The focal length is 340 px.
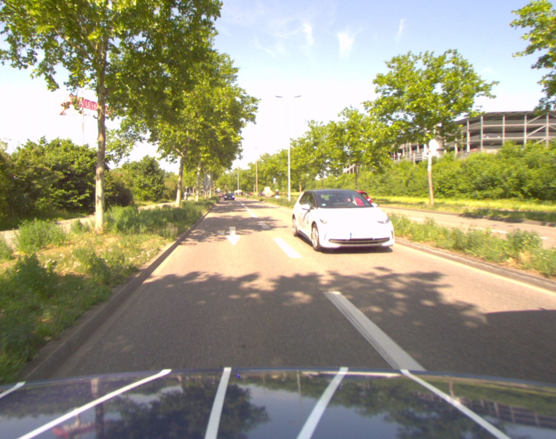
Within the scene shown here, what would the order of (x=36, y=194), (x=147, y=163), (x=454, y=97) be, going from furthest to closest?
(x=147, y=163), (x=454, y=97), (x=36, y=194)

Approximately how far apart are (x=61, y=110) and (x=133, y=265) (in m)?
5.83

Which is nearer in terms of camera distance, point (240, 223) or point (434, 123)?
point (240, 223)

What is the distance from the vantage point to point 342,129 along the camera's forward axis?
39.2m

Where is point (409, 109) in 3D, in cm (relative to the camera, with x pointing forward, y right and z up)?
(2607, 917, 800)

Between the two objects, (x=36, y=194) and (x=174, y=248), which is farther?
(x=36, y=194)

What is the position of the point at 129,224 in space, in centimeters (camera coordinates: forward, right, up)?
(1153, -529, -18)

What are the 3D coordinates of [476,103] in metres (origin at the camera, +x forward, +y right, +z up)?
(24.56, 12.83, 7.76)

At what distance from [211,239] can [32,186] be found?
11.6m

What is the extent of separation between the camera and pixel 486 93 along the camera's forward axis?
24.1 metres

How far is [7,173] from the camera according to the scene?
12719 millimetres

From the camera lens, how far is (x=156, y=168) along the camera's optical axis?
44.1 m

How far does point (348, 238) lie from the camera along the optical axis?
8079 millimetres

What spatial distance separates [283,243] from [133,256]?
15.1ft

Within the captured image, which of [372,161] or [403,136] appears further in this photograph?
[372,161]

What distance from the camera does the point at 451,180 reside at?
43089 millimetres

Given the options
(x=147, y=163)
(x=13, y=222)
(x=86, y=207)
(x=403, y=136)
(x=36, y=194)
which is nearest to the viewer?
(x=13, y=222)

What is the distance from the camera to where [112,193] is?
1111 inches

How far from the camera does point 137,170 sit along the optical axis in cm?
4365

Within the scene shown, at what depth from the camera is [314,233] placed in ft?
28.5

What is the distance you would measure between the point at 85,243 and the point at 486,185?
38231 mm

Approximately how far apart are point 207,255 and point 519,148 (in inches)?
1630

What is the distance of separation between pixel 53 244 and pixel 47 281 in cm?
498
